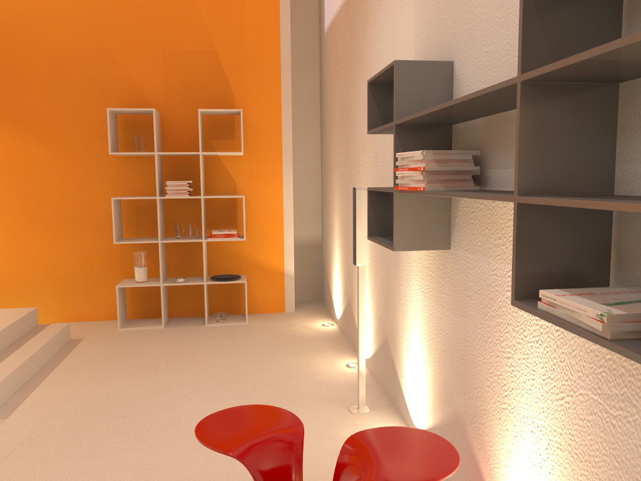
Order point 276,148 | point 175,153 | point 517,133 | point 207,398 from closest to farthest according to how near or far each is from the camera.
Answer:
1. point 517,133
2. point 207,398
3. point 175,153
4. point 276,148

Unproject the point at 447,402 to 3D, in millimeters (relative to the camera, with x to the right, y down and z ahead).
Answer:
(566, 722, 2479)

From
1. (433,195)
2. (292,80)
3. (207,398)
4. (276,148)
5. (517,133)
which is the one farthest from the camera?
(292,80)

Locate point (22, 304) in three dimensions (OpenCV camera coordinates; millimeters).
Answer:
(-2856, 610, 5326)

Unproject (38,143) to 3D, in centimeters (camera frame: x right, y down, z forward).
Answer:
(-264, -90, 519)

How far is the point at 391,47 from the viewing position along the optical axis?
10.5ft

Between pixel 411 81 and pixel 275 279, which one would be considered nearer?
pixel 411 81

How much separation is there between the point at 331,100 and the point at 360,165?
140 centimetres

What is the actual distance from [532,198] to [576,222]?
18 cm

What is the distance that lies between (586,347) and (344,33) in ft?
12.1

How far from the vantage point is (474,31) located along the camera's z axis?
6.89ft

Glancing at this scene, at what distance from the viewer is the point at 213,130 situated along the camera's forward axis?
5.41m

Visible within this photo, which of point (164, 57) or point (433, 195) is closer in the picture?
point (433, 195)

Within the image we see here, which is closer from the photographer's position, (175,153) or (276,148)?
(175,153)

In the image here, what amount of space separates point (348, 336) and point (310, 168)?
7.03 ft

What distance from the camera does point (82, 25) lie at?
514cm

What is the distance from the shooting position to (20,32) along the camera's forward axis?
5.07 m

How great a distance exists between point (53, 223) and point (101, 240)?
456 millimetres

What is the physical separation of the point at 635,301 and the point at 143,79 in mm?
5040

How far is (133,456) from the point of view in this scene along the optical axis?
2769 mm

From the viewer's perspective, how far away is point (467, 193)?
1589 mm

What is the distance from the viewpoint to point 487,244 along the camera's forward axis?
2.03 metres

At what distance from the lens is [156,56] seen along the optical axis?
207 inches
